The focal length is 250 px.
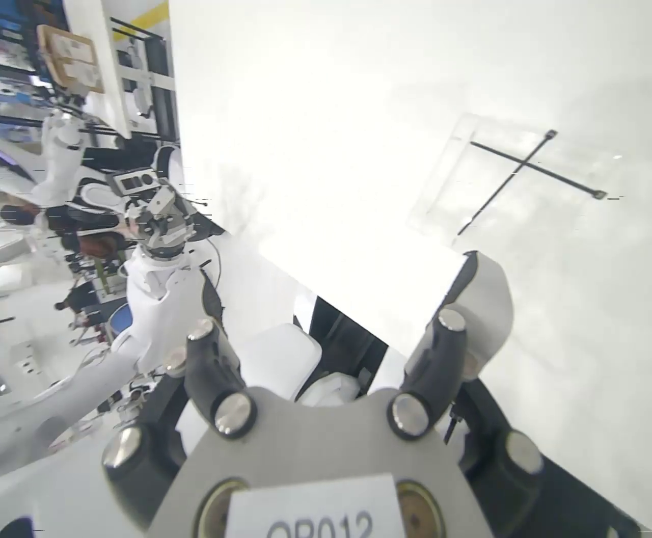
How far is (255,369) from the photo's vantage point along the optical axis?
0.461 metres

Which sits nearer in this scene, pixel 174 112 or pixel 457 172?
pixel 457 172

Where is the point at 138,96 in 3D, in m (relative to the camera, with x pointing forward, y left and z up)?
(2.189, 1.849, 1.573)

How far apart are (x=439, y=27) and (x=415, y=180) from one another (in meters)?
0.123

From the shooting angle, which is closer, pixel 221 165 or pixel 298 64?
pixel 298 64

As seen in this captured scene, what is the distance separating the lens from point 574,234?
0.169 meters

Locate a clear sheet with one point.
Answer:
[459, 152]

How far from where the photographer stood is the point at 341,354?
0.889m

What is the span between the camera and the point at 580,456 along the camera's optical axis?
19.4cm

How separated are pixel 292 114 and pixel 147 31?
2579mm

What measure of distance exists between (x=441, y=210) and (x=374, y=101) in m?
0.137

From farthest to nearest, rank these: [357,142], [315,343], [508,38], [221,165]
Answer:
[315,343] → [221,165] → [357,142] → [508,38]

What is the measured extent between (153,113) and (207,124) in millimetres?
2497

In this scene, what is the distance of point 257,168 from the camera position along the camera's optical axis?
15.82 inches

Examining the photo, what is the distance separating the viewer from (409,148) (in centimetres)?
23.1

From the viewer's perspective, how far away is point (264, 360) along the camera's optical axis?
484mm

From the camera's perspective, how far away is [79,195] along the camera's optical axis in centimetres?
131.8

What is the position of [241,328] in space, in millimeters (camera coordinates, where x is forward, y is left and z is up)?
(2408, 921, -741)
